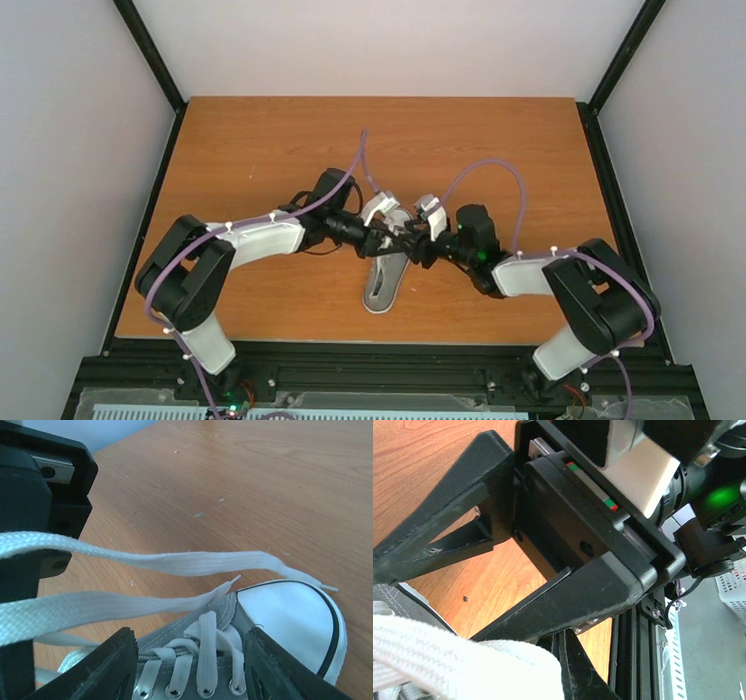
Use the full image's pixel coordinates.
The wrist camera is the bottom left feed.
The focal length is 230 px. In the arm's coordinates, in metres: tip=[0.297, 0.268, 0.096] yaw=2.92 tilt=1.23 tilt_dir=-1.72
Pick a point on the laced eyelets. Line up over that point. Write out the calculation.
Laced eyelets: pixel (200, 665)
Spot straight below the gripper: (202, 667)
Offset right in the image ~ 0.000 m
Offset up in the image ~ 0.001 m
Image right, in the arm's axes = (cos(yaw), sin(yaw)) = (cos(2.92), sin(2.92)) = (-0.976, 0.220)
Image up, in the arm's axes = (-sin(yaw), cos(yaw)) = (-0.220, -0.976)
Move = offset right * image right + offset up * image up = 0.000 * (-0.976, 0.220) + 0.001 * (-0.220, -0.976) = (0.000, -0.001) m
New position = tip + move = (0.297, 0.268) + (0.000, -0.001) = (0.297, 0.267) m
Distance to move = sqrt(0.000**2 + (-0.001)**2) = 0.001 m
Lined up already (within 0.02 m)? 0.001 < 0.02, so yes
